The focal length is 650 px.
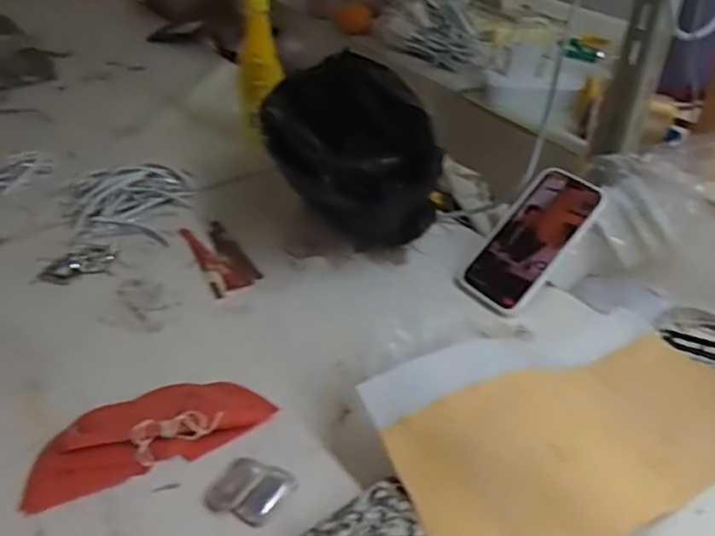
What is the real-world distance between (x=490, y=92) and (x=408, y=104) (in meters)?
0.267

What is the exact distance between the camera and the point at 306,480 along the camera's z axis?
1.701 feet

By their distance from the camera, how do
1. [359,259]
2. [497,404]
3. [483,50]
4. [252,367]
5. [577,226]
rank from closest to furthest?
[497,404]
[252,367]
[577,226]
[359,259]
[483,50]

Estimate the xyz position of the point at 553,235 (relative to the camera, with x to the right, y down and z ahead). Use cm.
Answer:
(21.2, -3.5, 70.4)

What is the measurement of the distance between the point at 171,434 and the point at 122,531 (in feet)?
0.272

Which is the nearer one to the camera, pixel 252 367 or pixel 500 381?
pixel 500 381

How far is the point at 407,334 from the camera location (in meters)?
0.565

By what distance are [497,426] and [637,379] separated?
6.66 inches

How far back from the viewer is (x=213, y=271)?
0.739m

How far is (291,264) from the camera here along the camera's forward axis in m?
0.756

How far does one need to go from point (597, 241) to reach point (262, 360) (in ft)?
1.247

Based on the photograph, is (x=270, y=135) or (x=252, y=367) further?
(x=270, y=135)

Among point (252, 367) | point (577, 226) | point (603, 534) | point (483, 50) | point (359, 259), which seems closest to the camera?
point (603, 534)

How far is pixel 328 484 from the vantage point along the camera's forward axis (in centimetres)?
52.1

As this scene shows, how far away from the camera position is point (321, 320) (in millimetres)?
677

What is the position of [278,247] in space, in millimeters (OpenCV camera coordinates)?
(-94, -25, 772)

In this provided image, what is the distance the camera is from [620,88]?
27.38 inches

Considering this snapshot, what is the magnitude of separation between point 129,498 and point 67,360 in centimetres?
15.7

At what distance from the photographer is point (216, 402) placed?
0.556m

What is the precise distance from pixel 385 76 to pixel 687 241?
382 mm

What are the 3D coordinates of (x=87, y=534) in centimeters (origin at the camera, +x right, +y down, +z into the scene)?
(-19.6, 19.4, 47.2)

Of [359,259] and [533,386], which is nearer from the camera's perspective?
[533,386]

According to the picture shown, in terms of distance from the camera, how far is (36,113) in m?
1.155
